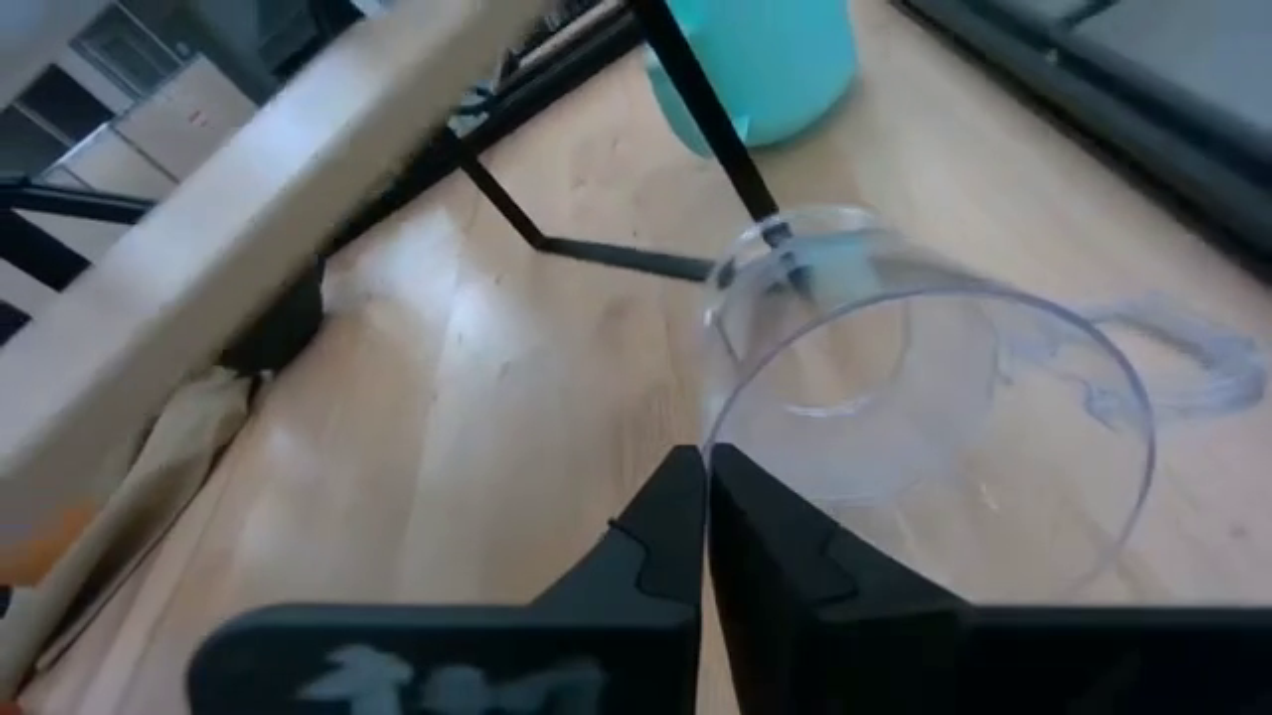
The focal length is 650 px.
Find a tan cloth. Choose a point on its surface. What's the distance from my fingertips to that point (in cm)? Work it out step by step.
Where the fingertips would meet: at (701, 470), depth ≈ 10.9 cm
Tan cloth: at (54, 606), depth ≈ 40.6 cm
Ahead = object depth − fingertip depth = 40.6 − 10.9 = 29.7 cm
Right of the fingertips ≈ -38.2 cm
Down from the fingertips ≈ 13.8 cm
Distance = √(ahead² + right² + down²) = √(29.7² + (-38.2)² + 13.8²) = 50.3 cm
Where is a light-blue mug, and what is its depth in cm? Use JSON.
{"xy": [776, 48], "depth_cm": 28.2}
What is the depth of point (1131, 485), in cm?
14.8
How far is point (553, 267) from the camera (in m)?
0.38
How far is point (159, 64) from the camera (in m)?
3.62
